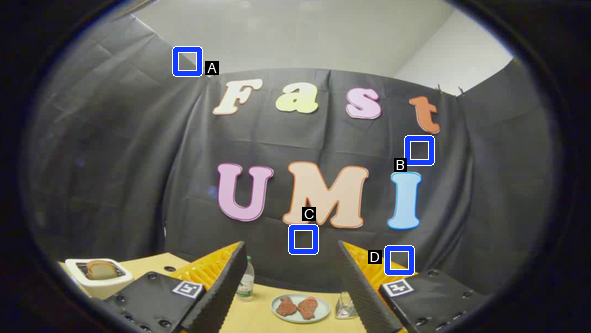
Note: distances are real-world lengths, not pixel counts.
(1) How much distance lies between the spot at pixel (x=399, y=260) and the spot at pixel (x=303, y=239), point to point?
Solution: 19.4 inches or so.
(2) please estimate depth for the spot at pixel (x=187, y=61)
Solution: Close to 37.9 inches.
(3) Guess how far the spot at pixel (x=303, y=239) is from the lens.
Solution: 28.0 inches or so.
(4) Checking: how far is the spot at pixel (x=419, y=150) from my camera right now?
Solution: 30.7 inches.
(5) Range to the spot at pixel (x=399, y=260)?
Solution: 24.9 inches from the camera.
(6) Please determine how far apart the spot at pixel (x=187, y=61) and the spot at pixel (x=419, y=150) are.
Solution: It's about 67.7 inches.
